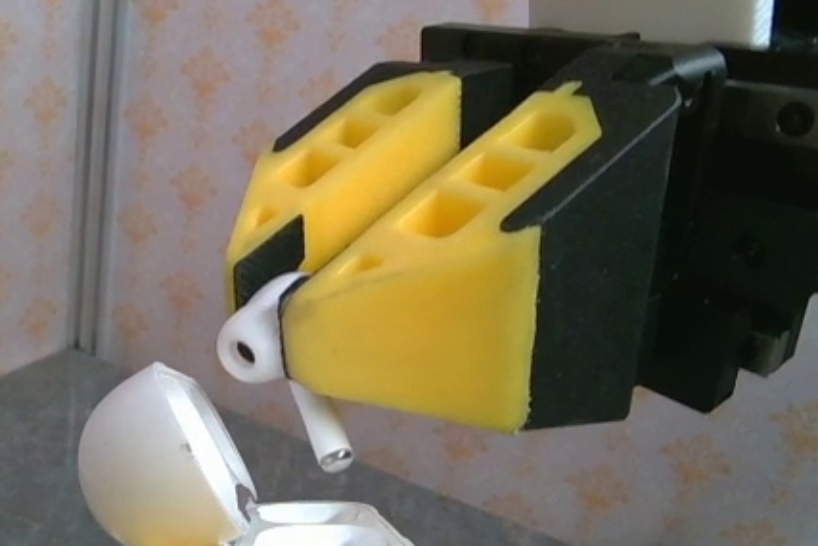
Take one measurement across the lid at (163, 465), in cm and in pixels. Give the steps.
Real size: about 1.8 cm
Endpoints: (89, 503), (228, 433)
Size in the image = sqrt((228 - 89)^2 + (503 - 433)^2) = 156 px
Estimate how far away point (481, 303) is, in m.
0.108
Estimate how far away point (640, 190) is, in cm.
11.6
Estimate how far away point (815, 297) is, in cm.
61.2
